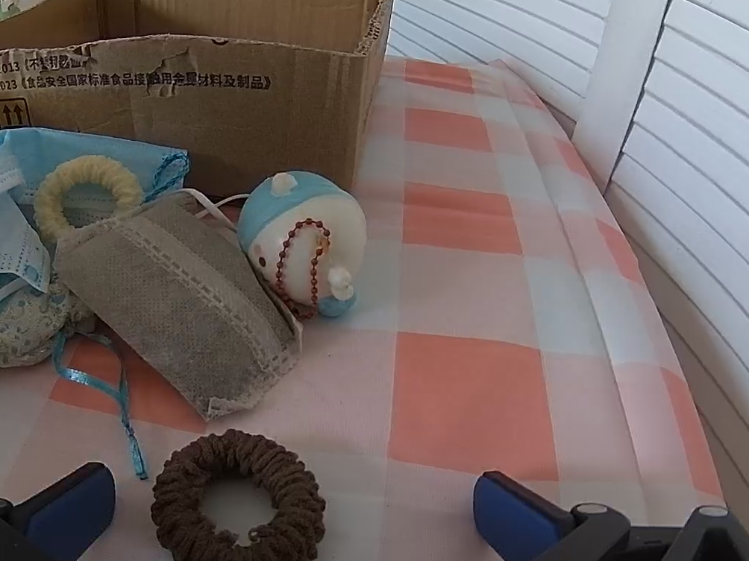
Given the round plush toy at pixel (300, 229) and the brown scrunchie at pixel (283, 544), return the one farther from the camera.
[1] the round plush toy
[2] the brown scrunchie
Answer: [1]
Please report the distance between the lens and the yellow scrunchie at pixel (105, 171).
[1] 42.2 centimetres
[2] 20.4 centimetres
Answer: [2]
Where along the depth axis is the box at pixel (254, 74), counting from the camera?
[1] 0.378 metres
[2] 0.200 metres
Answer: [2]
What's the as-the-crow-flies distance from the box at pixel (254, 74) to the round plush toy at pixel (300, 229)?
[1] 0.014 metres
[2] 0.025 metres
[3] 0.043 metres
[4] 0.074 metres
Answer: [4]
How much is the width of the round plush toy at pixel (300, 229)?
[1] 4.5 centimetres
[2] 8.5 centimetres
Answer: [1]
